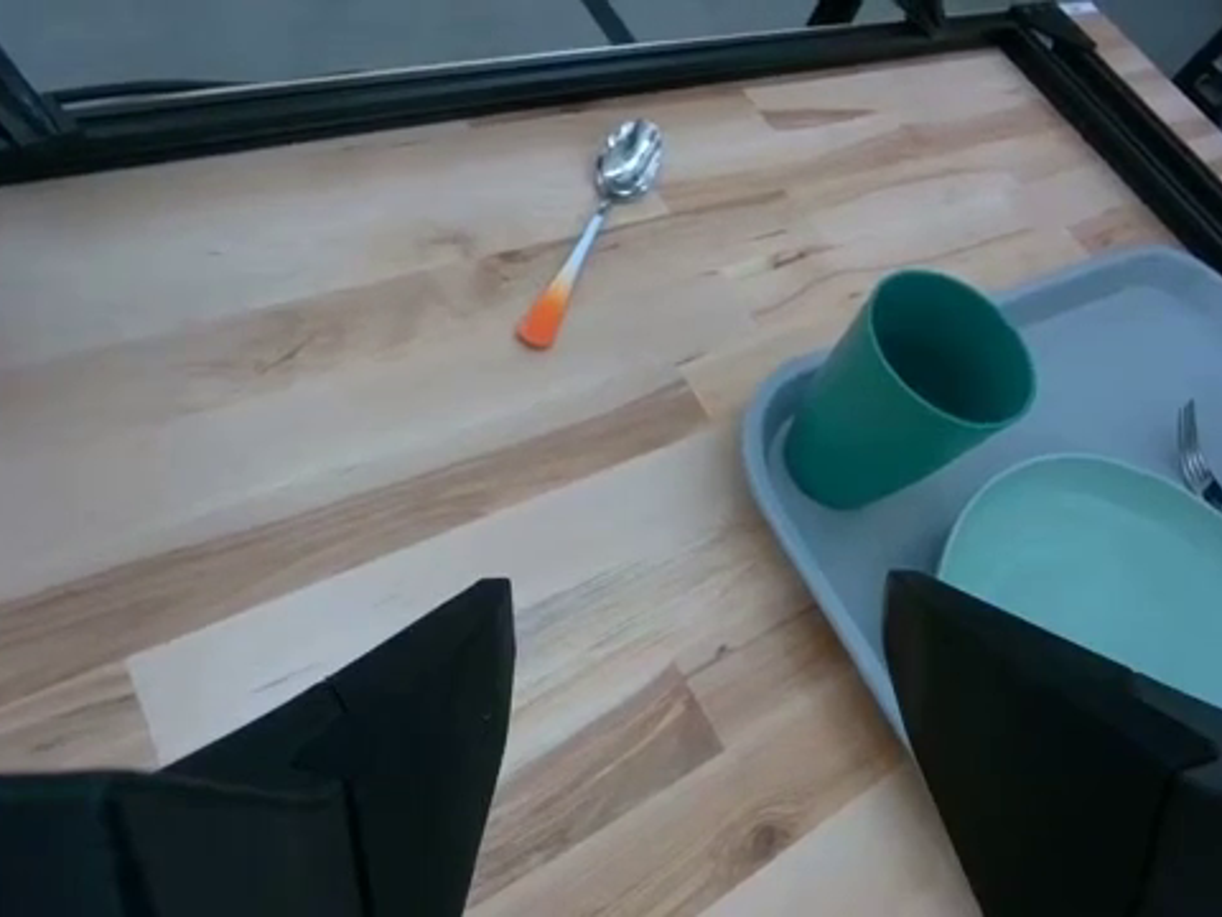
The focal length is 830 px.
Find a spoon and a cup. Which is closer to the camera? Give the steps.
Spoon: pixel (627, 161), depth ≈ 46.6 cm
Cup: pixel (887, 416), depth ≈ 33.1 cm
Comparison: 33.1 < 46.6
Answer: cup
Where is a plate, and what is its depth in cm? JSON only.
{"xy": [1090, 548], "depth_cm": 43.5}
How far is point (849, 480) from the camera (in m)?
0.38
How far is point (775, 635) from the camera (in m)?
0.37
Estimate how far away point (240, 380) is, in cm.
35.2
